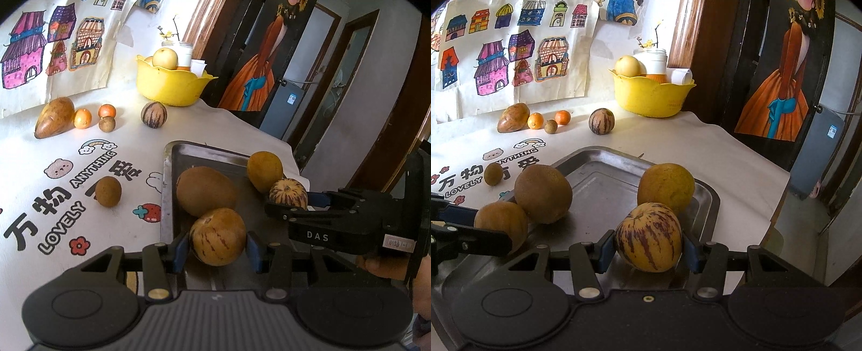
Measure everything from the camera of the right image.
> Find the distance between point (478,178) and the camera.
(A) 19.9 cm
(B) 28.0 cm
A
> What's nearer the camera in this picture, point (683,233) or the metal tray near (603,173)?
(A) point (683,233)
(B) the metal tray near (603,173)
A
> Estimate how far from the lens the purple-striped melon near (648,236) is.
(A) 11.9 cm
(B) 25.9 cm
A
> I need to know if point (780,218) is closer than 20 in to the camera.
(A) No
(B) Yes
A
